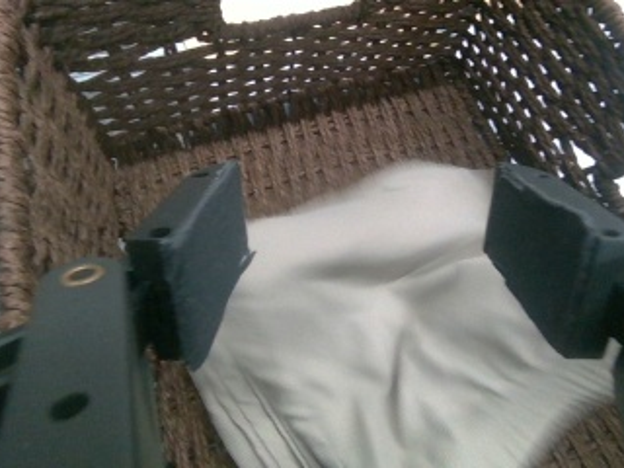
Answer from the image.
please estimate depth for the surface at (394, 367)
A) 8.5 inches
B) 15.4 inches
A

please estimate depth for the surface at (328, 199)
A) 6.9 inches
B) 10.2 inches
B

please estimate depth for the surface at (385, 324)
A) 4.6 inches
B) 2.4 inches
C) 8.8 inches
C

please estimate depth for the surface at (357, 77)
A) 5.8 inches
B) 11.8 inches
B

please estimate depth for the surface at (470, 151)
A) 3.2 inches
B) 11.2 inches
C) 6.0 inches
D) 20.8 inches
B

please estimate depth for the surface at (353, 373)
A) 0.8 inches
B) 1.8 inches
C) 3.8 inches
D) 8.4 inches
D

